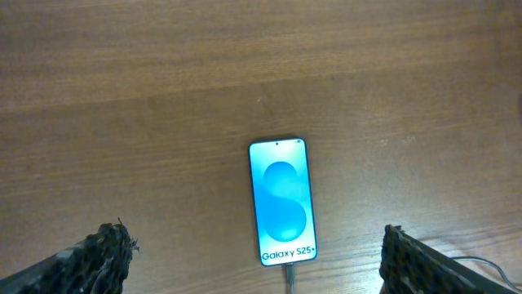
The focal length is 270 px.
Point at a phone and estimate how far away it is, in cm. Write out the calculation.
Position in the image: (283, 208)
Opposite edges: (276, 140), (289, 262)
Apparent span = √((289 − 276)² + (262 − 140)²) = 123 px
Physical span ≈ 15.7 cm
Depth = focal length × physical span ÷ apparent span = 270 × 15.7 ÷ 123 = 34.5 cm
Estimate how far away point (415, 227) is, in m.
0.371
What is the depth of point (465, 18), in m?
0.393
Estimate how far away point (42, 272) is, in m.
0.062
